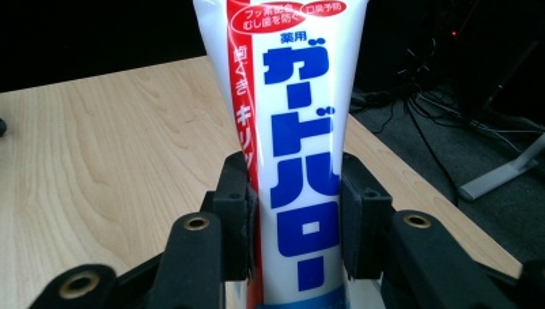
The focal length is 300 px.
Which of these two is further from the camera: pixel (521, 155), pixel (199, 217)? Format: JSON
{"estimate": "pixel (521, 155)"}
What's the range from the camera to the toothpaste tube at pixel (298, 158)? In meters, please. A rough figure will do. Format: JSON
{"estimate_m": 0.08}
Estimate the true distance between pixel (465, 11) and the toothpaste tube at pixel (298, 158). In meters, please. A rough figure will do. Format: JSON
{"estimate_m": 1.83}
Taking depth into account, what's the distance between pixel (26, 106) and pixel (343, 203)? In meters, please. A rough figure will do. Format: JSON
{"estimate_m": 0.46}
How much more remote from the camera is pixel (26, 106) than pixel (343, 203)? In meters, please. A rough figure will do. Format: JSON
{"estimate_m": 0.30}
